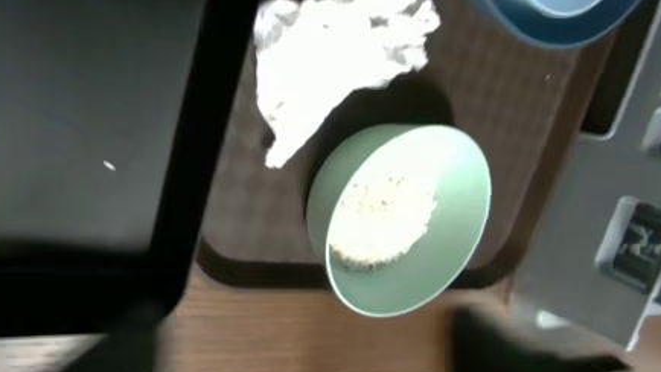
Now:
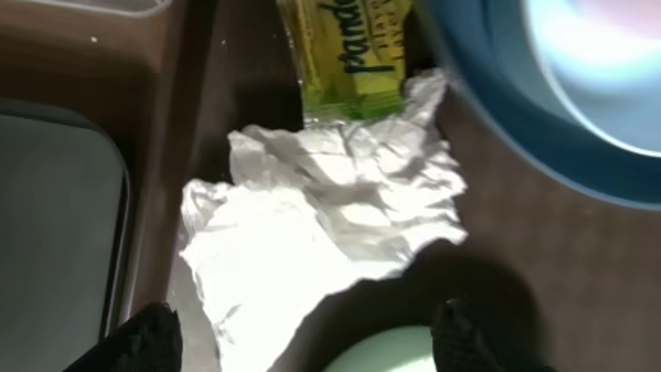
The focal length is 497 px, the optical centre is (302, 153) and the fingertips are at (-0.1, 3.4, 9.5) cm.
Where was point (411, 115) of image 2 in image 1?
out of view
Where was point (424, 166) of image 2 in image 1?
[417, 8]
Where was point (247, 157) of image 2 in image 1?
out of view
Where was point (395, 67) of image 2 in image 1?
out of view
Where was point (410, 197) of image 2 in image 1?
[408, 29]
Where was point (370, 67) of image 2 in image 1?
out of view
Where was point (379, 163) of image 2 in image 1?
[393, 3]
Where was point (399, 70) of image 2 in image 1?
out of view
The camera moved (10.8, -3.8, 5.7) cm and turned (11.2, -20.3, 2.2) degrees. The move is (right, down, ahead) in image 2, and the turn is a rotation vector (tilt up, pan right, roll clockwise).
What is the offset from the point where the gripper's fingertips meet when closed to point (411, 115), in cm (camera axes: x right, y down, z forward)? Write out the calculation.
Same point in image 1: out of view, so can't triangulate
Depth ≈ 18.9 cm
Right of the camera = (x − centre x) × depth ÷ focal length = (411 − 302) × 18.9 ÷ 497 = 4.1 cm
Down from the camera = (y − centre y) × depth ÷ focal length = (115 − 153) × 18.9 ÷ 497 = -1.4 cm
From the fingertips = (right, down, depth) − fingertips = (4.1, -1.4, 18.9) − (-0.1, 3.4, 9.5) = (4.2, -4.8, 9.4) cm
Would the fingertips close on that exact spot? no
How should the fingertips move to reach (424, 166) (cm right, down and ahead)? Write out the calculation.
Same point in image 1: (417, 8)
Lens distortion: small
With the camera's turn undone = (417, 8) rotated by (-11.2, 20.3, -2.2) degrees = (614, 87)
Disparity in x = 614 − 424 = 190 px
Pixels from centre = 614 − 302 = 312 px
Depth = (focal length × move right − pixels from centre × move ahead) ÷ disparity = (497 × 10.8 − 312 × 5.7) ÷ 190 = (5367.6 − 1778.4) ÷ 190 = 3589.2 ÷ 190 = 18.9 cm
Right of the camera = (x − centre x) × depth ÷ focal length = (424 − 302) × 18.9 ÷ 497 = 4.6 cm
Down from the camera = (y − centre y) × depth ÷ focal length = (166 − 153) × 18.9 ÷ 497 = 0.5 cm
From the fingertips = (right, down, depth) − fingertips = (4.6, 0.5, 18.9) − (-0.1, 3.4, 9.5) = (4.7, -2.9, 9.4) cm
Would the fingertips close on that exact spot? no
